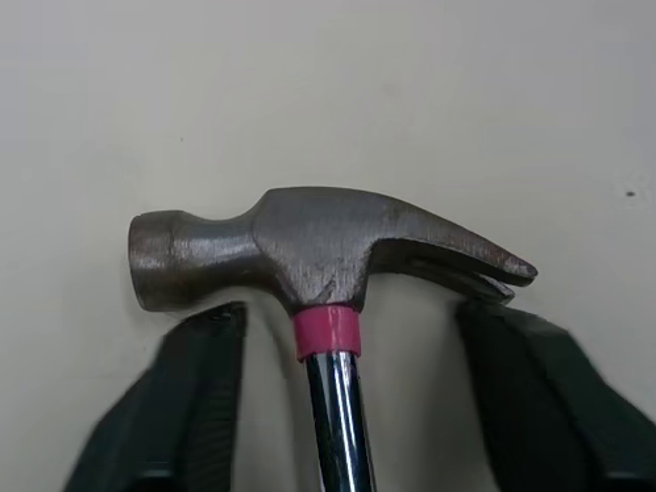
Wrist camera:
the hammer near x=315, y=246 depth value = 9.6 cm
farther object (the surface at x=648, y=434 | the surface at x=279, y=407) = the surface at x=279, y=407
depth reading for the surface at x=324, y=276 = 9.4 cm
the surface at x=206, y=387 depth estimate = 7.0 cm
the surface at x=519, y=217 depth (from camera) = 11.6 cm
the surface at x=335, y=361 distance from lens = 8.9 cm
